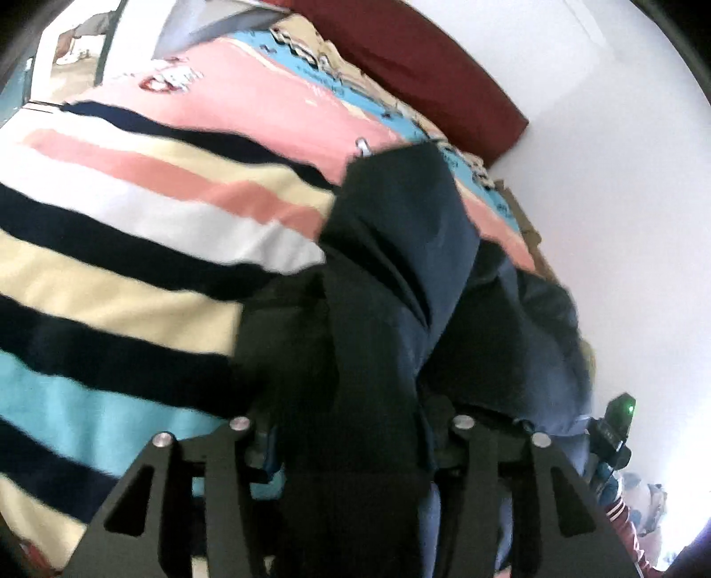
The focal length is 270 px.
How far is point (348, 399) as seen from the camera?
0.092 meters

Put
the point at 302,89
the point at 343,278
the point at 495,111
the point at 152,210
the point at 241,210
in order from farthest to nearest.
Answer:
the point at 495,111 > the point at 302,89 > the point at 241,210 > the point at 152,210 > the point at 343,278

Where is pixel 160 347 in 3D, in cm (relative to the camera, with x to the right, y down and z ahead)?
(-11.5, 2.8, 13.2)

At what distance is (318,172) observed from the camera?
0.322 metres

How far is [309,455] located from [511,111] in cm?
189.5

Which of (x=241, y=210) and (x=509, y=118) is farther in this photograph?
(x=509, y=118)

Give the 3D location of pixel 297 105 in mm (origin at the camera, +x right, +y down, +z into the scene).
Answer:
(-107, -383, 428)

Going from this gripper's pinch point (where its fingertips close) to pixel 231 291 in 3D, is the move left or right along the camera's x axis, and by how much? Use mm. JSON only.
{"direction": "left", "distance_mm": 86}

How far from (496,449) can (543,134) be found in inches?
74.85

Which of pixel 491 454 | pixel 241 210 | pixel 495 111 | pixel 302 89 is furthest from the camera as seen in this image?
pixel 495 111

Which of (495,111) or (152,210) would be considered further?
(495,111)

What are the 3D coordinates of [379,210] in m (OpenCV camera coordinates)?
(0.012, -0.039, 0.112)

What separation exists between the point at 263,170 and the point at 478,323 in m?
0.253

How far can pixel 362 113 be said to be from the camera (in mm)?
675

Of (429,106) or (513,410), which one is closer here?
(513,410)

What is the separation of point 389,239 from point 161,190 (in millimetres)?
200

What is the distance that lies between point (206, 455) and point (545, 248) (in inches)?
56.90

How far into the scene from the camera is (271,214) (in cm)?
24.1

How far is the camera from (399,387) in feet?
0.308

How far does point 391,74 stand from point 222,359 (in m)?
1.499

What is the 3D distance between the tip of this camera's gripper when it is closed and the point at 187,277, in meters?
0.130

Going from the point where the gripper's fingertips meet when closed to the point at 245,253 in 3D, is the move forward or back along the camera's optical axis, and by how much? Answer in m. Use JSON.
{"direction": "forward", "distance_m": 0.074}

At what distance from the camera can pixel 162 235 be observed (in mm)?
163

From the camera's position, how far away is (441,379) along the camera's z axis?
13.7 centimetres

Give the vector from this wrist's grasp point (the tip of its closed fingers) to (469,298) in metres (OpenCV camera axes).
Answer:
(0.073, -0.036, 0.029)

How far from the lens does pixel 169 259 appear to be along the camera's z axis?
161mm

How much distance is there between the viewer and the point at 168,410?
11.7cm
